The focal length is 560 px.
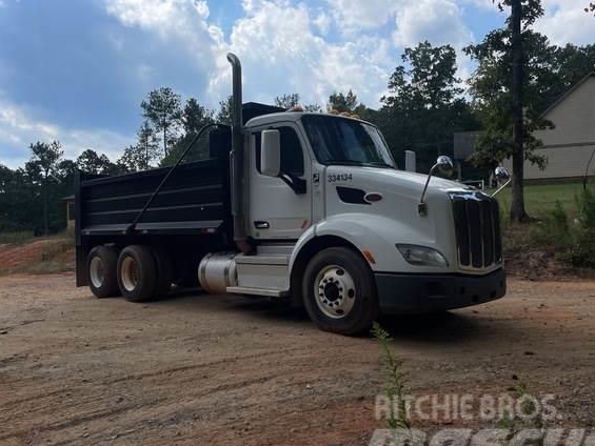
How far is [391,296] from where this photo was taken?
595 centimetres

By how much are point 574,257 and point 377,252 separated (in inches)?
312

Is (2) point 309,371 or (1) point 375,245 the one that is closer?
(2) point 309,371

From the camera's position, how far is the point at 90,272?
11020 mm

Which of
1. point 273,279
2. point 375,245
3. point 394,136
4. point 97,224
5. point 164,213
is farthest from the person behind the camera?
point 394,136

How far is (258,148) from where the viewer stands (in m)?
7.81

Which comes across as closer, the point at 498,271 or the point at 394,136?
the point at 498,271

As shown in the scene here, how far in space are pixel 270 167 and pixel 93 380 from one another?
322 cm

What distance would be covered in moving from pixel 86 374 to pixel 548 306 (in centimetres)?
639

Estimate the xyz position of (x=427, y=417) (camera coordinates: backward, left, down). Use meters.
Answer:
(-3.86, -0.88, 1.32)

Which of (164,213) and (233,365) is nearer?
(233,365)

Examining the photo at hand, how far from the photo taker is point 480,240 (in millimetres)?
6343

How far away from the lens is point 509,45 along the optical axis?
636 inches

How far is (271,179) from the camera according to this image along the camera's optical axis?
757 centimetres

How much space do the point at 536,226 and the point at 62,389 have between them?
39.2ft

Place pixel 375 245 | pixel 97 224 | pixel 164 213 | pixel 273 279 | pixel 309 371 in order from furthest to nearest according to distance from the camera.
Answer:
pixel 97 224
pixel 164 213
pixel 273 279
pixel 375 245
pixel 309 371

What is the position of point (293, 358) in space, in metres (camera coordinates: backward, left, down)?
(-5.59, 0.04, 1.34)

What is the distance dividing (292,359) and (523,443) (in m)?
2.69

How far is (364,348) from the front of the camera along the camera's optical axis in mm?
5851

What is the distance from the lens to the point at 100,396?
465 cm

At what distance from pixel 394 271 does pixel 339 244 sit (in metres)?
0.92

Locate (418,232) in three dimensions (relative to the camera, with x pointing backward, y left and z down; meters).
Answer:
(-6.09, -1.30, 0.11)

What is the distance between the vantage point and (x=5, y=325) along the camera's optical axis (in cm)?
812
